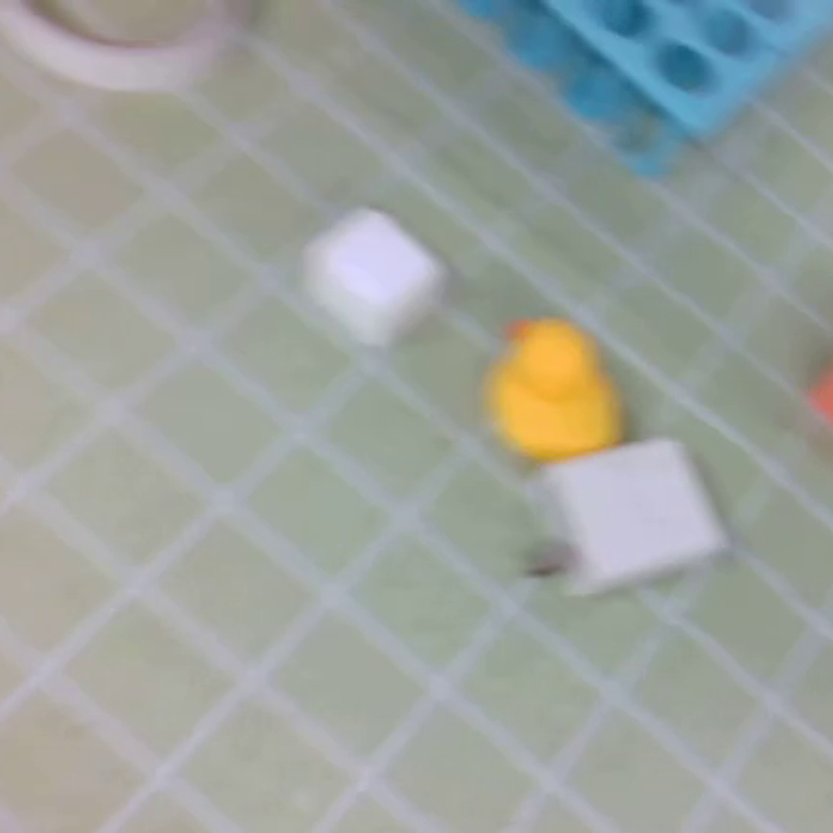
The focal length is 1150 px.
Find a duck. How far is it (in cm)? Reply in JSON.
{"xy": [548, 390], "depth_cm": 42.2}
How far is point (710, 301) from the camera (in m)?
0.50
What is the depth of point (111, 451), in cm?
40.0
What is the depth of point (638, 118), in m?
0.52
